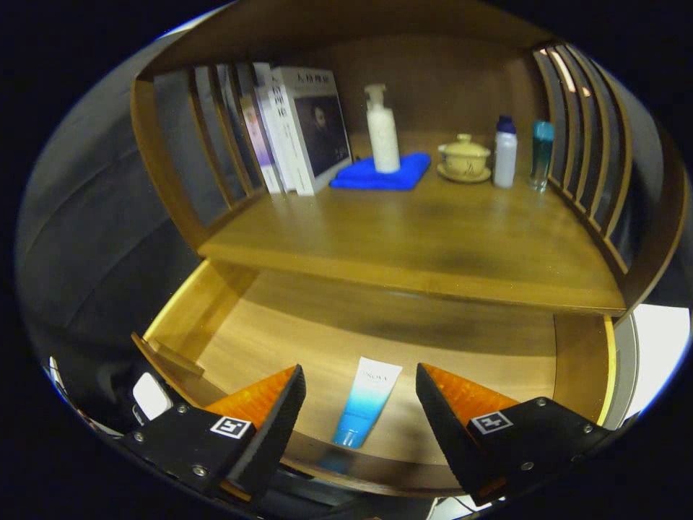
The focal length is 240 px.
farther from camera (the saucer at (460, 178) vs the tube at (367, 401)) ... saucer
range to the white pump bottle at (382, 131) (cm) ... 32.6
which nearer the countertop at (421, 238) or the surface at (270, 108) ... countertop at (421, 238)
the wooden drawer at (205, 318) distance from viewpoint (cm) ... 30.5
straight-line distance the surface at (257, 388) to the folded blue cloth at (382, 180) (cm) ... 34.2
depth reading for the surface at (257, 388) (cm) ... 10.5
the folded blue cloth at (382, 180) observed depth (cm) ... 34.5
